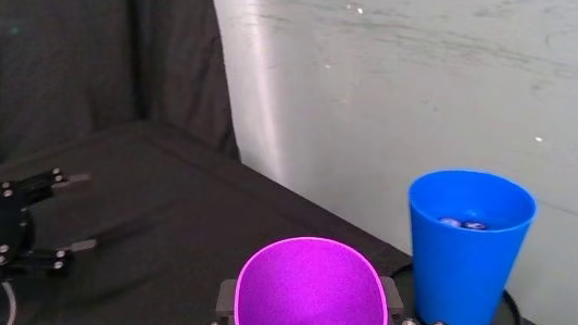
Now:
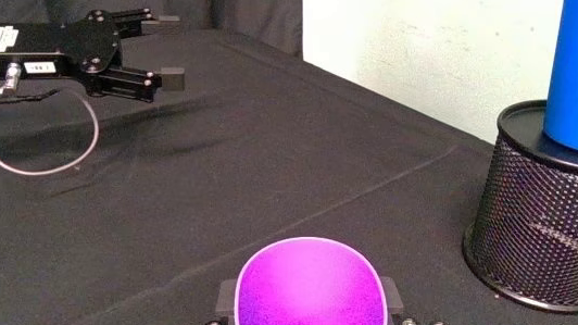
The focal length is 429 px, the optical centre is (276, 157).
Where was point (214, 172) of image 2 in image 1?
[140, 323]
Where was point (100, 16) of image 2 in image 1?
[8, 190]
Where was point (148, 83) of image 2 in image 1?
[59, 265]
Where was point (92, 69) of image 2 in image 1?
[0, 259]
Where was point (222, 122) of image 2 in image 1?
[148, 252]
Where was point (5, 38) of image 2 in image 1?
out of view
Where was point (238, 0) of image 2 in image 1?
[164, 87]
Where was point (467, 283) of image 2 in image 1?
out of view
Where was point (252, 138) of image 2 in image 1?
[178, 271]
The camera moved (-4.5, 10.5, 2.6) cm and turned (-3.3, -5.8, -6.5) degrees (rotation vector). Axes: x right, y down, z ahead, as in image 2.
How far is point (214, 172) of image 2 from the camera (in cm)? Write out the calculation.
In image 1: (140, 323)
Lens distortion: small
Without the rotation = (140, 323) rotated by (3.3, 5.8, 6.5) degrees = (173, 278)
Disparity in y = 278 - 172 = 106 px
Pixels from centre = 278 - 157 = 121 px
Depth = (focal length * move down - pixels from centre * move ahead) / disparity = (429 * 10.5 - 121 * 2.6) / 106 = (4504.5 - 314.6) / 106 = 4189.9 / 106 = 39.5 cm
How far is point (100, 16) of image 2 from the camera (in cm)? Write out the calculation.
In image 1: (8, 190)
Lens distortion: small
Without the rotation = (8, 190) rotated by (3.3, 5.8, 6.5) degrees = (65, 138)
Disparity in y = 138 - 16 = 122 px
Pixels from centre = 138 - 157 = -19 px
Depth = (focal length * move down - pixels from centre * move ahead) / disparity = (429 * 10.5 - (-19) * 2.6) / 122 = (4504.5 - (-49.4)) / 122 = 4553.9 / 122 = 37.3 cm
